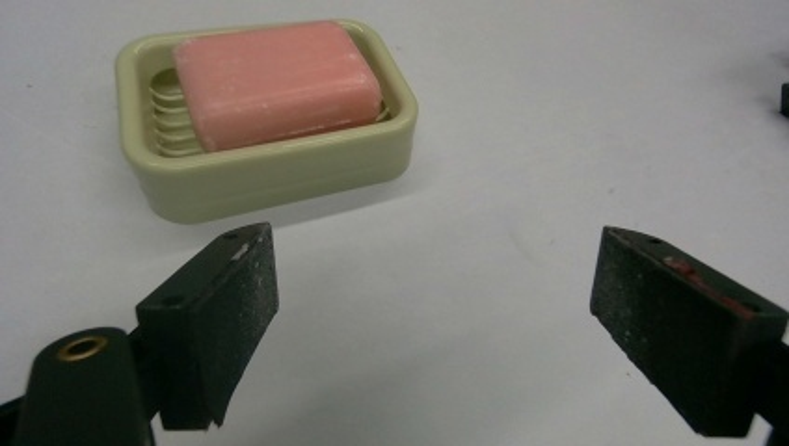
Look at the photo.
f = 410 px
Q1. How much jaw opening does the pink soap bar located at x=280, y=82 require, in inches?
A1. In reality, the pink soap bar located at x=280, y=82 is 2.9in wide.

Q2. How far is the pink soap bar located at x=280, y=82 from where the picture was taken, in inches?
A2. The pink soap bar located at x=280, y=82 appears at a camera distance of 6.3in.

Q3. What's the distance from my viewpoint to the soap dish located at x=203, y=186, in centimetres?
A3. From the lens, the soap dish located at x=203, y=186 is about 15.7cm away.

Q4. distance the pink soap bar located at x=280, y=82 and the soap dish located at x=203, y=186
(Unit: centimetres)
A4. The pink soap bar located at x=280, y=82 and the soap dish located at x=203, y=186 are 5.1cm apart.

